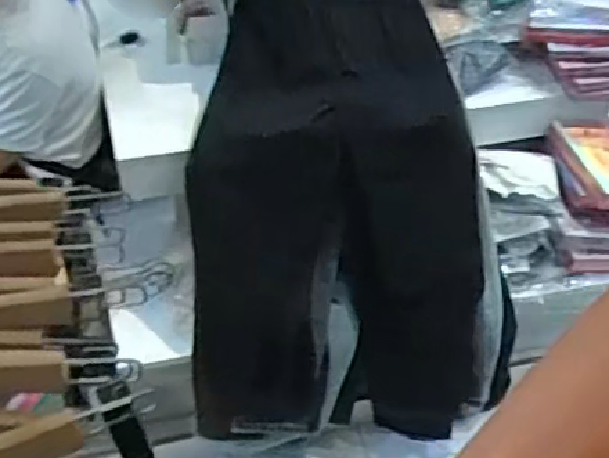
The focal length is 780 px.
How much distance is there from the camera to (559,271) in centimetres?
158.8

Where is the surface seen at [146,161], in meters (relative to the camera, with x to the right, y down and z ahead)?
(-0.299, -0.128, 1.483)

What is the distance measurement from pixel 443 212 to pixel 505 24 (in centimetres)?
42.9

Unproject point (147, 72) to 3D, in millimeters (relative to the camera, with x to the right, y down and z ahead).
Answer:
(-320, -319, 1601)

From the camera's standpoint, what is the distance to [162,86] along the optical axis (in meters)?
1.56

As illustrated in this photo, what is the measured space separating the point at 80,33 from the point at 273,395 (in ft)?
2.72

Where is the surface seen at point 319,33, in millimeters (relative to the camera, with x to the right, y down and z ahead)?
(27, -366, 1462)

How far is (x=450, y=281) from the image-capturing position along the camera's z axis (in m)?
1.57

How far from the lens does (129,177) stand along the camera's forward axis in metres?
1.51

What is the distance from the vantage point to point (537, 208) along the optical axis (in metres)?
1.55

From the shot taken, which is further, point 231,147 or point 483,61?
point 483,61

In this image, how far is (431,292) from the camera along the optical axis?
1.57 m

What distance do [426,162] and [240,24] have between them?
447mm

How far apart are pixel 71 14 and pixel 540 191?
101.3 centimetres

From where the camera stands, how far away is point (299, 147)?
141.0 cm

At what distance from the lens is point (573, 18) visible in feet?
5.22

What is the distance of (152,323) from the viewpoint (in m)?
1.44

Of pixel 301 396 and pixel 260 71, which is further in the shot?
pixel 301 396

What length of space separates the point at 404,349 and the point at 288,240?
356 mm

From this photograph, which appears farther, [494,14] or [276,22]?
[494,14]

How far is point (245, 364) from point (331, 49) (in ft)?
2.06
